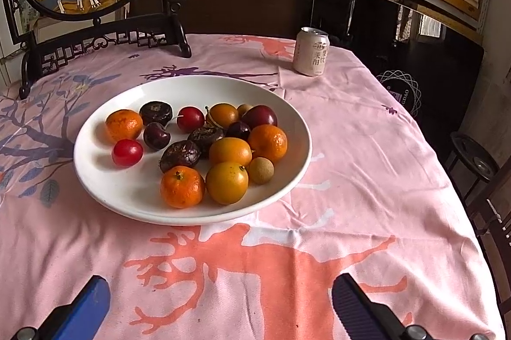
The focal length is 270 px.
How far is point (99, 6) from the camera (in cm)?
41.3
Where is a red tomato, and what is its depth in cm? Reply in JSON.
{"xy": [128, 151], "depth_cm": 25.5}
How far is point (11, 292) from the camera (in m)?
0.177
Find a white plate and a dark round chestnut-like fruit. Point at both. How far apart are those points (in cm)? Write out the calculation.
White plate: pixel (125, 190), depth ≈ 24.7 cm
Dark round chestnut-like fruit: pixel (183, 153), depth ≈ 24.7 cm
Difference across the image ≈ 6.7 cm
Depth difference = 24.7 - 24.7 = 0.0 cm
Straight-line distance = sqrt(difference across the image^2 + depth difference^2) = sqrt(6.7^2 + 0.0^2) = 6.7 cm
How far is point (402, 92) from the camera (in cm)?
99.9
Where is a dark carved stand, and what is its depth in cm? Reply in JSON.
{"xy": [157, 29], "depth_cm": 50.5}
